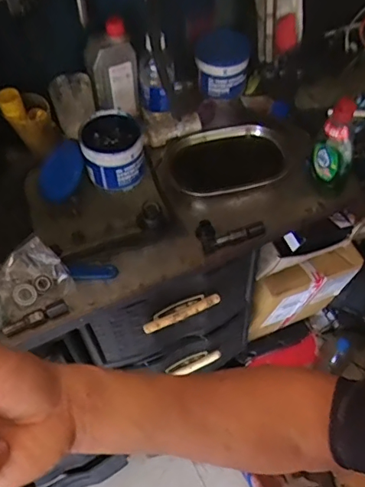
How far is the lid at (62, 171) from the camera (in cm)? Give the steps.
Endpoints: (79, 145), (44, 198)
Actual span ≈ 10.6 cm
Span in the image = √((79 - 44)² + (198 - 145)²) = 64 px
Focal length ≈ 490 px
Distance = focal length × actual span / span in the image = 490 × 10.6 / 64 = 81.2 cm
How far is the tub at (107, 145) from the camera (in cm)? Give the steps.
Endpoints: (111, 109), (111, 191)
Actual span ≈ 13.8 cm
Span in the image = 191 - 109 = 82 px
Distance = focal length × actual span / span in the image = 490 × 13.8 / 82 = 82.5 cm
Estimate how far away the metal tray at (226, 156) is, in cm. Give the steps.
Endpoints: (168, 171), (284, 151)
Actual span ≈ 20.4 cm
Span in the image = √((284 - 168)² + (171 - 151)²) = 118 px
Distance = focal length × actual span / span in the image = 490 × 20.4 / 118 = 84.7 cm
